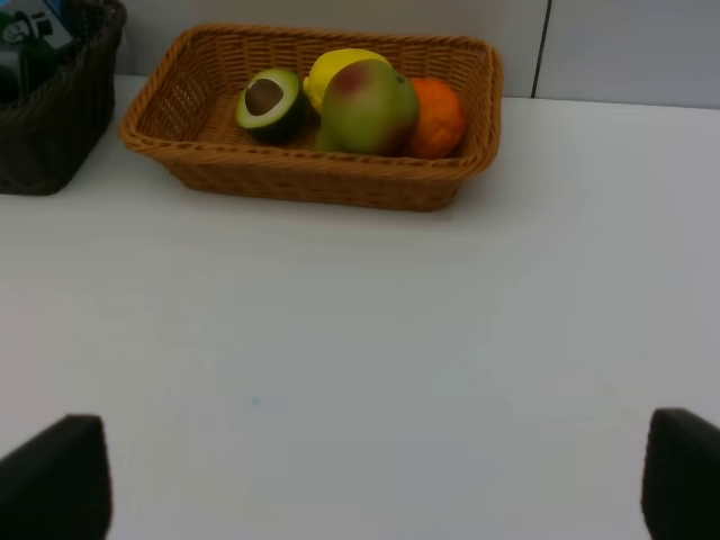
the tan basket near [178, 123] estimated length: 30.1cm.
